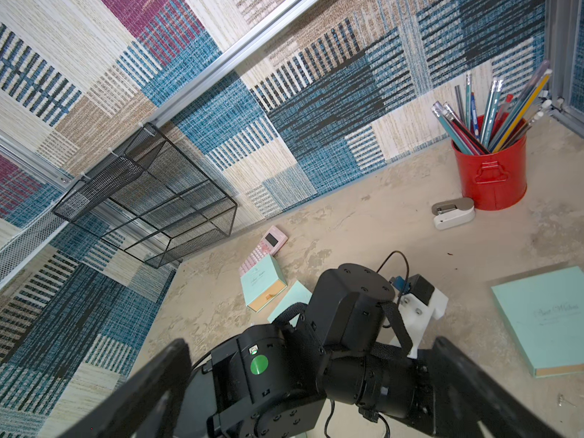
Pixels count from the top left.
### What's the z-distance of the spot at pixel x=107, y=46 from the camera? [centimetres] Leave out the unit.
53.9

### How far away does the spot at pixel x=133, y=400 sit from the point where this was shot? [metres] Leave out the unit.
0.071

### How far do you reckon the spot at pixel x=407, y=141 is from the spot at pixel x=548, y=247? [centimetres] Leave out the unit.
36.3

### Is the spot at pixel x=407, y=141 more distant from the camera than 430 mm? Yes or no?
Yes.

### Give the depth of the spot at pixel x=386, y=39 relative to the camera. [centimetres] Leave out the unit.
47.8

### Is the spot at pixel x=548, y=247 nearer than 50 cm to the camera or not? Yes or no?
Yes.

